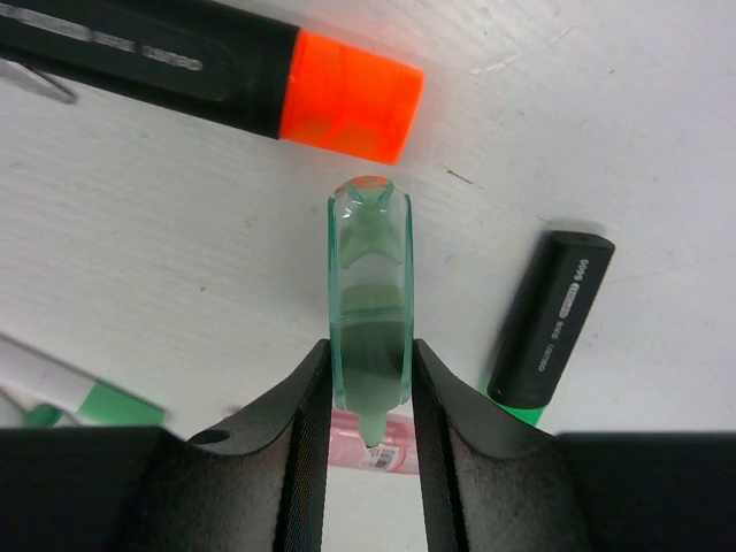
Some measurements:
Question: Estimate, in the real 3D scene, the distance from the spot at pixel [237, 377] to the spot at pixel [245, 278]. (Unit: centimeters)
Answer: ~4.8 cm

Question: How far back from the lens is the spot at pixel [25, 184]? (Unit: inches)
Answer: ~5.1 in

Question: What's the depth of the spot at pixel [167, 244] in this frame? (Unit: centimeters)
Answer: ~14.4 cm

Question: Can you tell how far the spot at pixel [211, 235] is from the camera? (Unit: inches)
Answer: ~5.7 in

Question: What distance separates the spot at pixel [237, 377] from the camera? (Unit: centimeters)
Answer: ~18.0 cm

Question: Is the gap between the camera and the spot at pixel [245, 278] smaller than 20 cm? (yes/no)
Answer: yes

